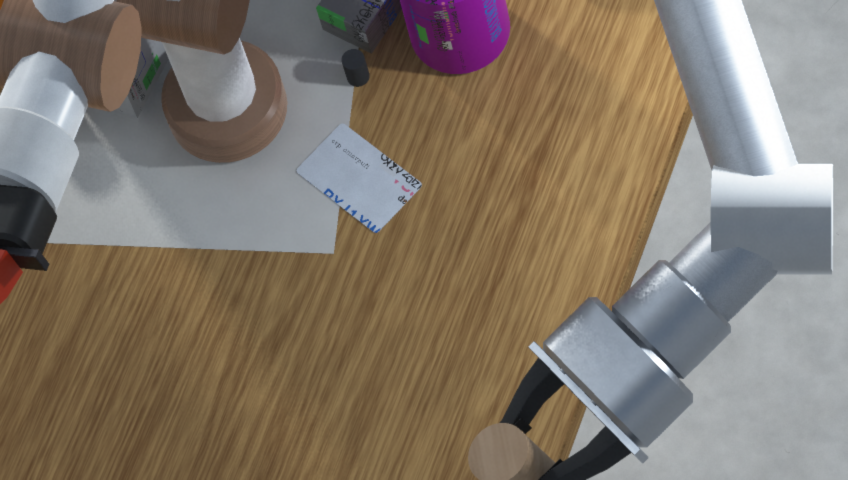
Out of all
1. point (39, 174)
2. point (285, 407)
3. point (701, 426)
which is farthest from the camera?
point (701, 426)

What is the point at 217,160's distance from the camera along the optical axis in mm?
2507

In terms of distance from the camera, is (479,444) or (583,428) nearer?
(479,444)

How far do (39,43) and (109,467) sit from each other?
418mm

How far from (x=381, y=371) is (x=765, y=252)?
15.54 inches

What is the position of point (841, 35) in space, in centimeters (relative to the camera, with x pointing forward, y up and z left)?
(349.6, 22.0, -45.0)

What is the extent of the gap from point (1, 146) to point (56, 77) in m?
0.07

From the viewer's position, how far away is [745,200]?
2.13m

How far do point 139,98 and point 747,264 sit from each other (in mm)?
599

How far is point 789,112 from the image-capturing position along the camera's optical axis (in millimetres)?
3464

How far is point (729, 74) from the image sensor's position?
7.099ft

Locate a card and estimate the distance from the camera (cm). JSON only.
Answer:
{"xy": [359, 178], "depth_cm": 249.2}

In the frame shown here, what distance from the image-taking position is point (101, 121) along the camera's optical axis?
2543mm

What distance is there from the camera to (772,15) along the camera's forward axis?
3517mm

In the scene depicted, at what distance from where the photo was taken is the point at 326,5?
2.52 m

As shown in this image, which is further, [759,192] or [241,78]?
[241,78]

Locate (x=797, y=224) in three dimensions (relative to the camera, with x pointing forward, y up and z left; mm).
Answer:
(2127, 10, -245)

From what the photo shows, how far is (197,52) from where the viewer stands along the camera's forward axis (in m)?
2.39
